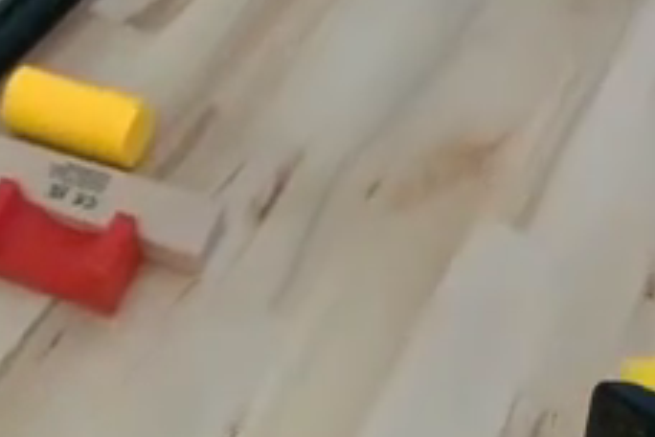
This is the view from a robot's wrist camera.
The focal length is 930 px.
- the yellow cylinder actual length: 69 millimeters
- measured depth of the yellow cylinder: 403 millimeters
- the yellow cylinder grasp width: 31 millimeters
